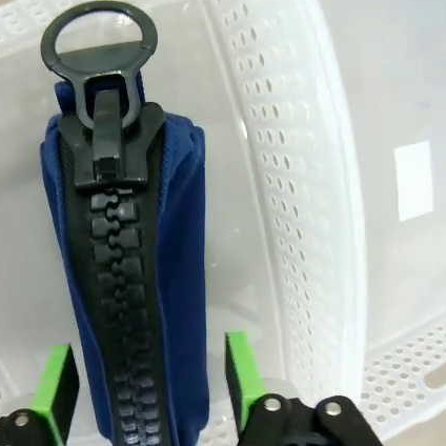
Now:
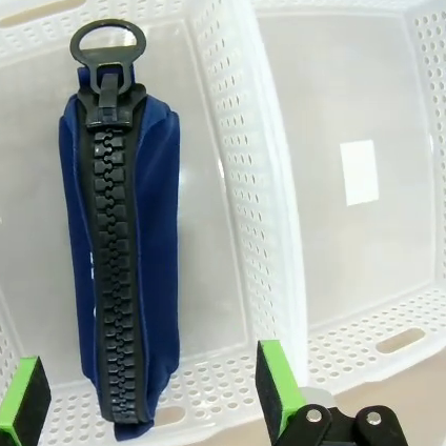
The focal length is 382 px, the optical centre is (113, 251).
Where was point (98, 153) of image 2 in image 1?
[98, 230]
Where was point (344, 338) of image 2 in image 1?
[391, 368]
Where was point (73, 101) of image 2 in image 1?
[53, 133]
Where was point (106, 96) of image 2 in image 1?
[103, 132]
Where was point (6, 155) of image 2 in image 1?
out of view
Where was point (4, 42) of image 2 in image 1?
out of view
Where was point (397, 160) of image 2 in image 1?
out of view
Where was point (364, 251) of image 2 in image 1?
[415, 269]
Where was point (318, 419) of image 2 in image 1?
on the gripper
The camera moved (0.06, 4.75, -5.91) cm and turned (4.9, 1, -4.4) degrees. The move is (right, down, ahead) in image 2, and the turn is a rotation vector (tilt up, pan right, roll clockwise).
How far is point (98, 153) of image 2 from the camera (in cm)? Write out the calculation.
Same point in image 1: (98, 230)
Lens distortion: small
Without the rotation = (98, 230) rotated by (-4.9, -1, 4.4) degrees = (92, 261)
Disparity in y = 261 - 153 = 108 px
Pixels from centre = 261 - 251 = 10 px
Depth = (focal length * move down - pixels from centre * move ahead) / disparity = (382 * 4.75 - 10 * (-5.91)) / 108 = (1814.5 - (-59.1)) / 108 = 1873.6 / 108 = 17.3 cm
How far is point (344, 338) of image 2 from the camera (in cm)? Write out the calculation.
Same point in image 1: (391, 368)
Lens distortion: too large to triangulate
Depth by eye: about 27.1 cm
